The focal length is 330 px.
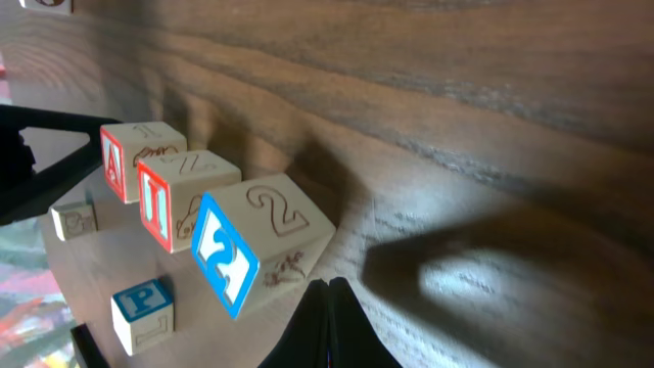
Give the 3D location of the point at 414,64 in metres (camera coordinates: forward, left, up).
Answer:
(0.077, -0.021, 0.027)

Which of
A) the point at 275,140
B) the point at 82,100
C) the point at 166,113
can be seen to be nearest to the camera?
the point at 275,140

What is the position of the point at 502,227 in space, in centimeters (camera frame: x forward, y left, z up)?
(7.1, -3.8, -1.0)

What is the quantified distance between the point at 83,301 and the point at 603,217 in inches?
24.97

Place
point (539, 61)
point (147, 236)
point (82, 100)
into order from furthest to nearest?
point (82, 100), point (147, 236), point (539, 61)

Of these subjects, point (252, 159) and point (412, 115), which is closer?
point (412, 115)

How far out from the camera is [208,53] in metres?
0.135

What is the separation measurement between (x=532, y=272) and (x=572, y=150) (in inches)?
1.02

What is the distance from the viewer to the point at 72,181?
0.181 m

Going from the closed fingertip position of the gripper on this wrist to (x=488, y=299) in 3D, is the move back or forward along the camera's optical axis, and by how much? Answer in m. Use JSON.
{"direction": "back", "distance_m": 0.019}

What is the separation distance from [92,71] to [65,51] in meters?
0.072

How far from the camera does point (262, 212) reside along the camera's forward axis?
3.80 inches

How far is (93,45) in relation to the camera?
0.236 metres

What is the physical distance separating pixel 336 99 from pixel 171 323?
0.210m

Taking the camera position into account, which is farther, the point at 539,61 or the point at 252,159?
the point at 252,159

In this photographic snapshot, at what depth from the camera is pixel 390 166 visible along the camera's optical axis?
8.7 cm

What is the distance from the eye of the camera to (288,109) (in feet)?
0.358

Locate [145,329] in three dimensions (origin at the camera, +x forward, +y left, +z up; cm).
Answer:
(21.3, 11.5, -9.5)

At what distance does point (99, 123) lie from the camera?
181 millimetres

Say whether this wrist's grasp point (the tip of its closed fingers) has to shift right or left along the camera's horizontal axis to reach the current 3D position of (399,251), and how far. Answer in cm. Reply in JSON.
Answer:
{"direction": "right", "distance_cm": 2.1}

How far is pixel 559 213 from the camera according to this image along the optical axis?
0.063 m

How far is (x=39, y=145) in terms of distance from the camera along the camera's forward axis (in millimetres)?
475

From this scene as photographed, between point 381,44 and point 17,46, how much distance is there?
59.6 cm

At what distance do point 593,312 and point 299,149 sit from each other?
0.083 m

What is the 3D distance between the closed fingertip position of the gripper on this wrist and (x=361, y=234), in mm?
23

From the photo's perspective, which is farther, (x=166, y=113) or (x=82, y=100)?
(x=82, y=100)

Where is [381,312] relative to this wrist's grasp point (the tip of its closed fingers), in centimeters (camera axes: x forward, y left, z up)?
(0.4, -1.7, -0.4)
